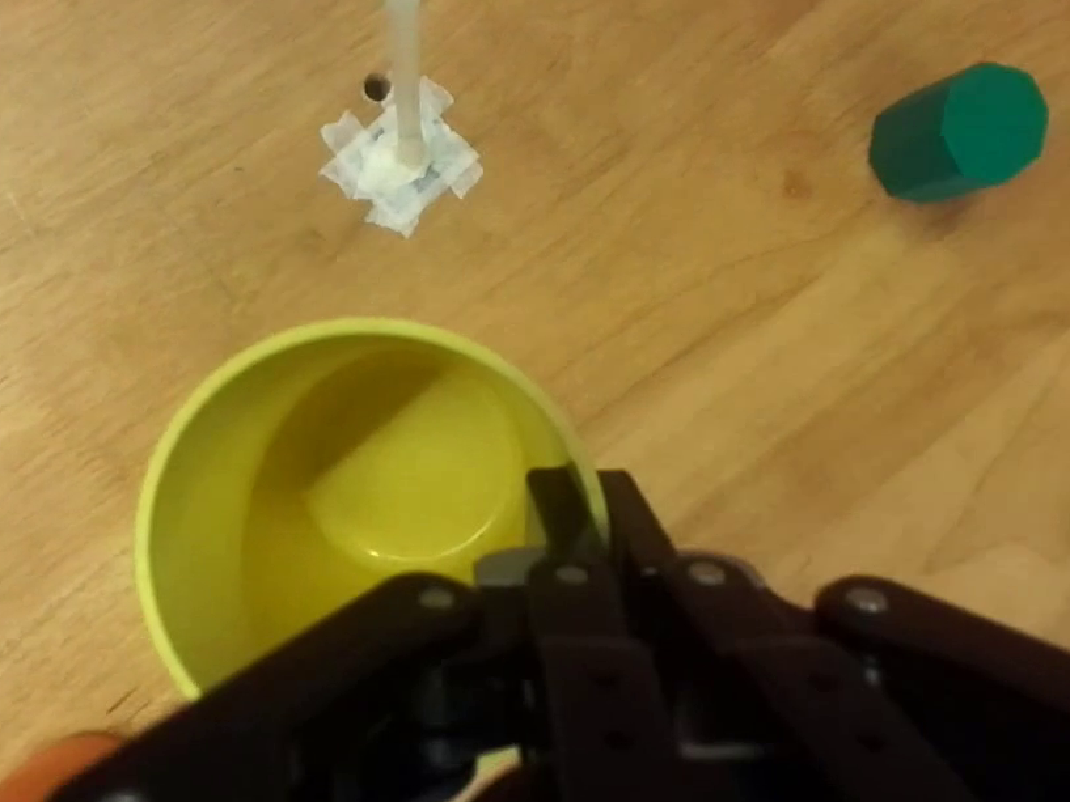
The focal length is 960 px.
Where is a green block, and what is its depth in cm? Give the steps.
Location: (960, 132)
Opposite edges: (936, 83), (982, 187)
Apparent span = √((982 − 936)² + (187 − 83)²) = 114 px
Actual span ≈ 3.7 cm
Distance = focal length × actual span ÷ apparent span = 960 × 3.7 ÷ 114 = 31.2 cm
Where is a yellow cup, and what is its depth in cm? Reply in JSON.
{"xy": [350, 449], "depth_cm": 22.0}
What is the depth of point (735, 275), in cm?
33.8
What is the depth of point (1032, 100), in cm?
30.9
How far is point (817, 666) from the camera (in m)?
0.100
